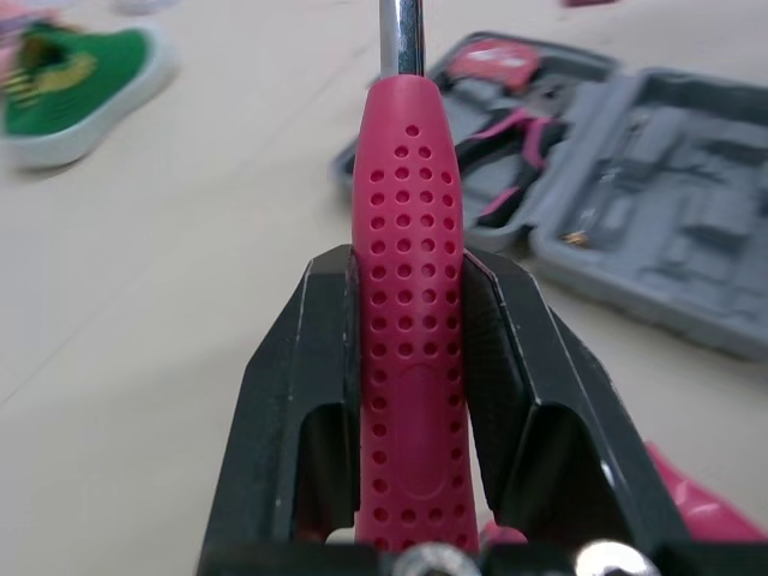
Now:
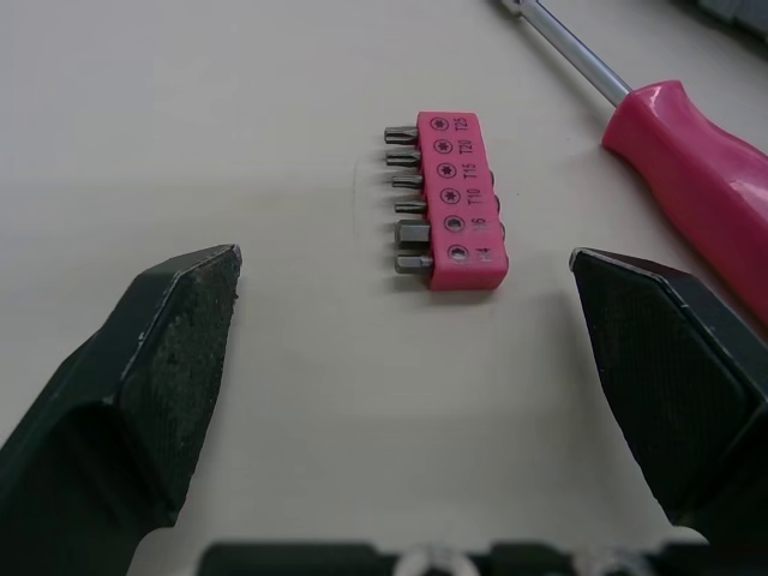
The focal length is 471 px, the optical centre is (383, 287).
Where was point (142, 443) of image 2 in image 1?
on the gripper
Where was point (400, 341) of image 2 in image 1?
out of view
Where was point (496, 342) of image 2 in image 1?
out of view
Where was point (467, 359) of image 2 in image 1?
out of view
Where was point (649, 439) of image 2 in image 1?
on the gripper
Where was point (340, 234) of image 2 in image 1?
out of view
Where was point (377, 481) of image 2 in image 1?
out of view
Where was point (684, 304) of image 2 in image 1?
on the gripper
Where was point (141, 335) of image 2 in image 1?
on the gripper
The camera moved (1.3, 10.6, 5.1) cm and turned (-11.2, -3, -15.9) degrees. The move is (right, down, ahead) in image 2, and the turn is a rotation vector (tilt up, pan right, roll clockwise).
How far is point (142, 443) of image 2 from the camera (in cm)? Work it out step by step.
Same point in image 1: it moves with the camera, so can't triangulate
Estimated depth ≈ 5.8 cm
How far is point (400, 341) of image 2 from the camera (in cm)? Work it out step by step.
Same point in image 1: out of view, so can't triangulate
Estimated depth ≈ 10.3 cm
